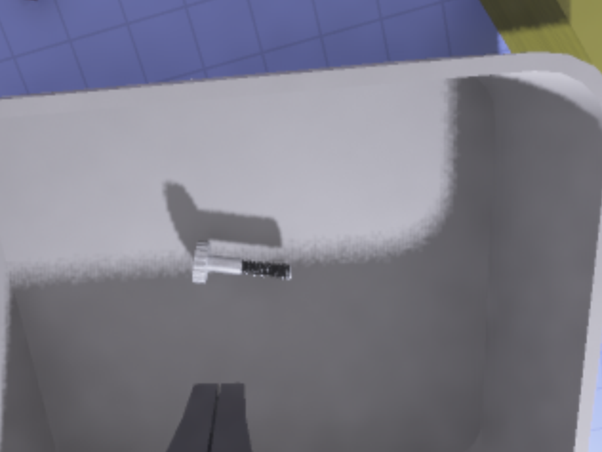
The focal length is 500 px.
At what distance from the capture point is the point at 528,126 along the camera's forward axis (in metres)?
0.193

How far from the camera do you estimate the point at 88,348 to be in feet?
0.810

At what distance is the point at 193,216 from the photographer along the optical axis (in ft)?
0.749

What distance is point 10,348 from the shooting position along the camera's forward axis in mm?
229

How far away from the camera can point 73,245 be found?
0.230 m

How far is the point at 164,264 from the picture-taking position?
235 millimetres

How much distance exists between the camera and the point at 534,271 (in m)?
0.198

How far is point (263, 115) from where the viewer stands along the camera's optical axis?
0.708ft

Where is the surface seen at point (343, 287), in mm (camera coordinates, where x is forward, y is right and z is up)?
(243, 19, -29)
